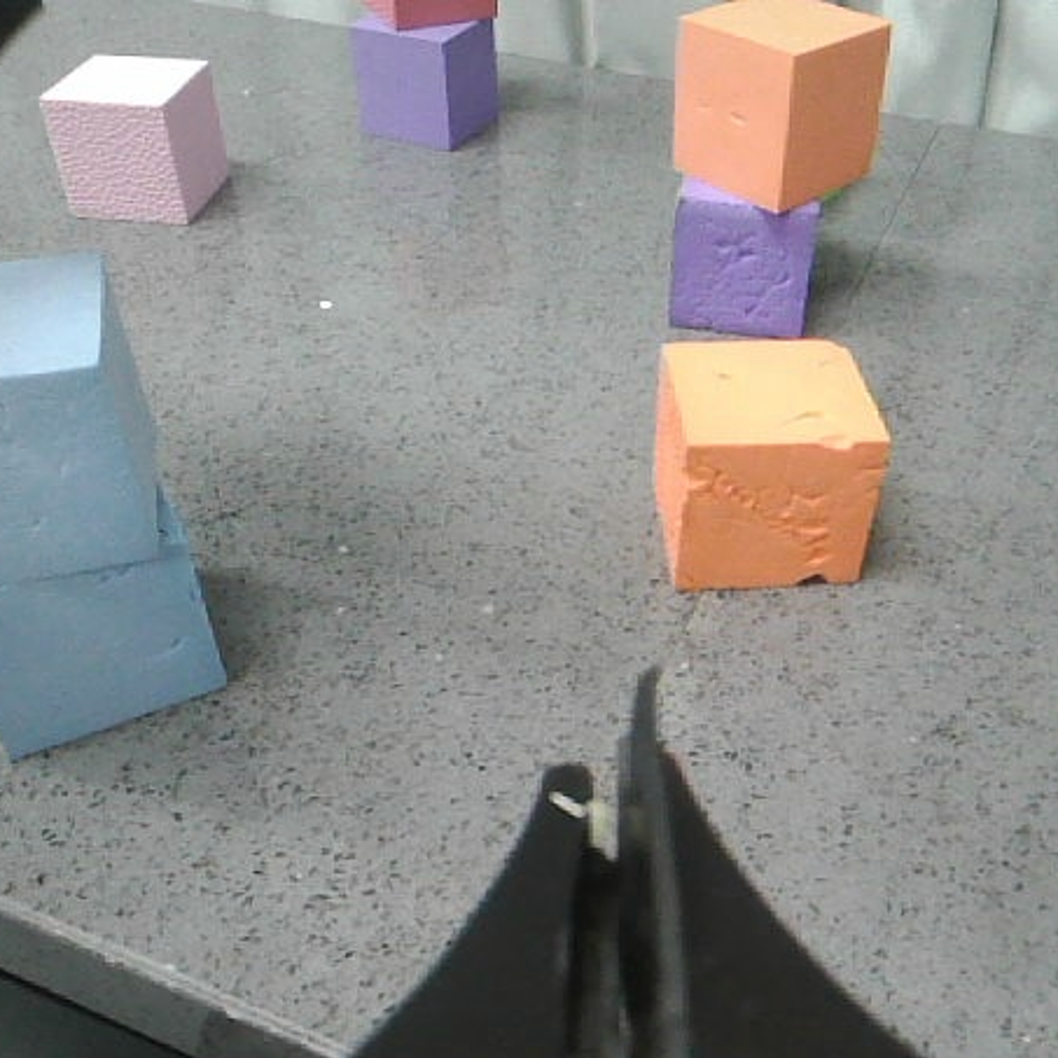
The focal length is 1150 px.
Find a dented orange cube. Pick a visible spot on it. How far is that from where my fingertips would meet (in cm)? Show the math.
Where the fingertips would meet: at (622, 849), depth ≈ 11.7 cm
Dented orange cube: at (778, 82), depth ≈ 43.3 cm
Forward = object depth - fingertip depth = 43.3 - 11.7 = 31.6 cm
Right of the fingertips ≈ 6.7 cm
Down from the fingertips ≈ -20.1 cm
Distance = sqrt(forward^2 + right^2 + down^2) = sqrt(31.6^2 + 6.7^2 + (-20.1)^2) = 38.0 cm
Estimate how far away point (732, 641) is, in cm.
36.4
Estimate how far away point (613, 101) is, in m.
0.723
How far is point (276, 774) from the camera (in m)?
0.322
